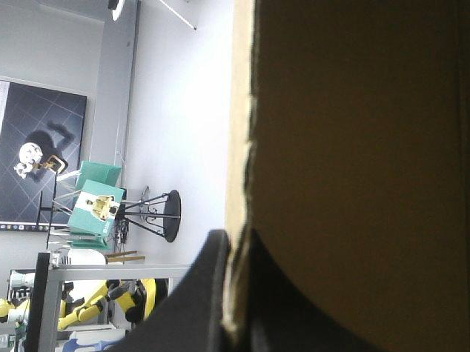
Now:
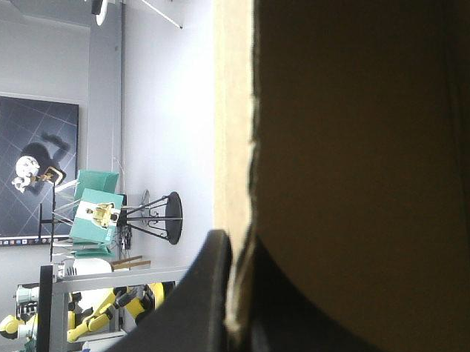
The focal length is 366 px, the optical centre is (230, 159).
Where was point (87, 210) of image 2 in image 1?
[87, 201]
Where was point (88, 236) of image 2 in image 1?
[86, 226]
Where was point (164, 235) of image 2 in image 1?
[161, 232]
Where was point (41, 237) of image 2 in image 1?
[38, 224]
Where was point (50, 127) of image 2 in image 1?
[57, 116]
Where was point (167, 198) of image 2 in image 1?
[167, 195]
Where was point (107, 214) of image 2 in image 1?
[107, 207]
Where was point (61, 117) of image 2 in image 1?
[68, 107]
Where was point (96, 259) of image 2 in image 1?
[91, 250]
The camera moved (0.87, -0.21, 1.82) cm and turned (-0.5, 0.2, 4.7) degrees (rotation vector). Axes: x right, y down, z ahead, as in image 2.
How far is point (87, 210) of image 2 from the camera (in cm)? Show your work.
Same point in image 1: (87, 201)
Lens distortion: small
Without the rotation = (87, 201) rotated by (0.5, -0.2, -4.7) degrees = (89, 209)
Disparity in x = 89 − 87 = 2 px, too small to triangulate
Depth ≈ 304.8 cm
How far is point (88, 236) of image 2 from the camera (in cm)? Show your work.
Same point in image 1: (86, 226)
Lens distortion: small
Without the rotation = (86, 226) rotated by (0.5, -0.2, -4.7) degrees = (91, 234)
Disparity in x = 91 − 88 = 3 px, too small to triangulate
Depth ≈ 304.1 cm
